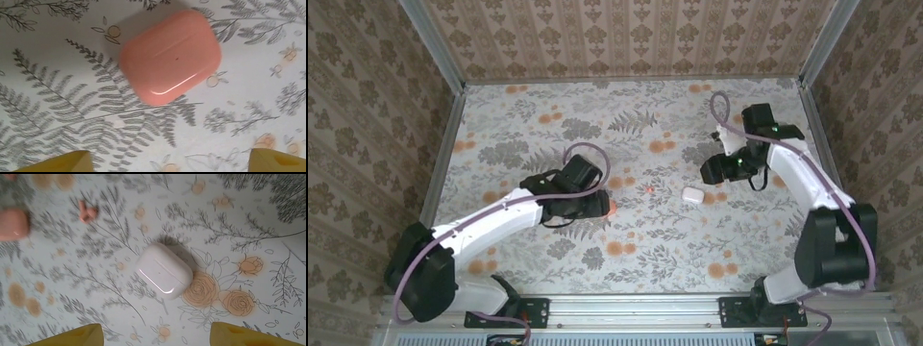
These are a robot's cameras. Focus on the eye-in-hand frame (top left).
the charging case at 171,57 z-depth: 15.7 centimeters
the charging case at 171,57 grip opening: 5.8 centimeters
